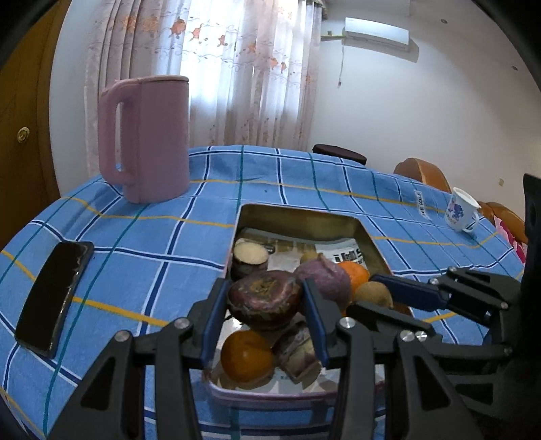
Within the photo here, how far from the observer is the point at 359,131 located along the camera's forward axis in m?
2.127

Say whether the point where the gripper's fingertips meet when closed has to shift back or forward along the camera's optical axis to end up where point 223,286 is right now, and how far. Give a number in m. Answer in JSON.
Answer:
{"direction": "back", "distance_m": 0.024}

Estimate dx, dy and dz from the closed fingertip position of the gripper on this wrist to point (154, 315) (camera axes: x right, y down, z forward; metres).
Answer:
(-0.092, 0.035, 0.015)

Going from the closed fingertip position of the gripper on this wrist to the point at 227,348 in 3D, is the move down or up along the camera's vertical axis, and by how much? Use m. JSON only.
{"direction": "down", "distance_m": 0.035}

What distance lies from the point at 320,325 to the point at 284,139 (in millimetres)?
2179

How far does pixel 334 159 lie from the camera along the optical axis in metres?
0.452

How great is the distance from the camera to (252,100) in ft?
4.062

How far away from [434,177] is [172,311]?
66.09 inches

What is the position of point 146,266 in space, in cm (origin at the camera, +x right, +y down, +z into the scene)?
(-12.5, 3.7, 19.0)

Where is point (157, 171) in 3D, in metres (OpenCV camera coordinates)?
(-0.174, -0.097, 0.293)

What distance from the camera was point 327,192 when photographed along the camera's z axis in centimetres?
41.1

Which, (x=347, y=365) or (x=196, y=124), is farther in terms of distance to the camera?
(x=196, y=124)

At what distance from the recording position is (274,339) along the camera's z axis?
5.02 inches

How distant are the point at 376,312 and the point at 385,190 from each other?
17.10 inches

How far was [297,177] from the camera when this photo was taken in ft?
1.390

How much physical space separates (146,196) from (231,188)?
157mm

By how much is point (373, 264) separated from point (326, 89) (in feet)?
8.749

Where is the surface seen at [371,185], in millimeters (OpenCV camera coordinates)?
(252, -107, 433)

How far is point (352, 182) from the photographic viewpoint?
0.430 m

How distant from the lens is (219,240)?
0.243 metres

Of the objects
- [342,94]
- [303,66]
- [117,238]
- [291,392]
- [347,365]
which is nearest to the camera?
[347,365]

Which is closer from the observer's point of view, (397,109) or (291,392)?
(291,392)

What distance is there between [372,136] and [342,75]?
859mm

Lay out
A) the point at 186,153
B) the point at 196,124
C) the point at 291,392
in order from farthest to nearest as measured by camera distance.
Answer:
the point at 196,124 → the point at 186,153 → the point at 291,392

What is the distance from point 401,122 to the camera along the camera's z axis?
1798mm

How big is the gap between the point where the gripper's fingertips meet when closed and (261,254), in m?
0.062

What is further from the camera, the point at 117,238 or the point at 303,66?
the point at 303,66
